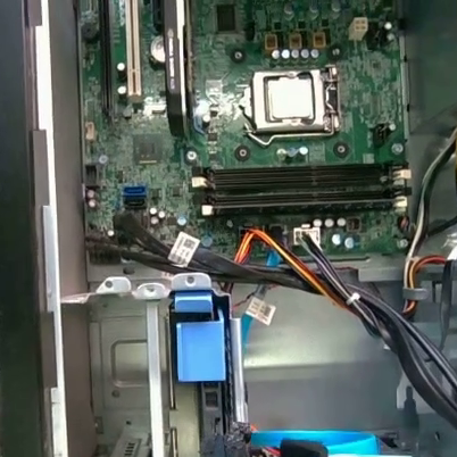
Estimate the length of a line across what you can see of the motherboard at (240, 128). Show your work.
Actual size ≈ 24.5 cm
Edges: (83, 128), (404, 128)
Apparent size = 404 - 83 = 321 px
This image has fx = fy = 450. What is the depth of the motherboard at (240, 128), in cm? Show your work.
Distance from the camera = focal length * actual size / apparent size = 450 * 24.5 / 321 = 34.3 cm
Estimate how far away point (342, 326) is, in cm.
36.0
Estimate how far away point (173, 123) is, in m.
0.291
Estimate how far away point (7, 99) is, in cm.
18.2
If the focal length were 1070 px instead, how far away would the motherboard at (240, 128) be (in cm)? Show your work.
Distance from the camera = focal length * actual size / apparent size = 1070 * 24.5 / 321 = 81.7 cm
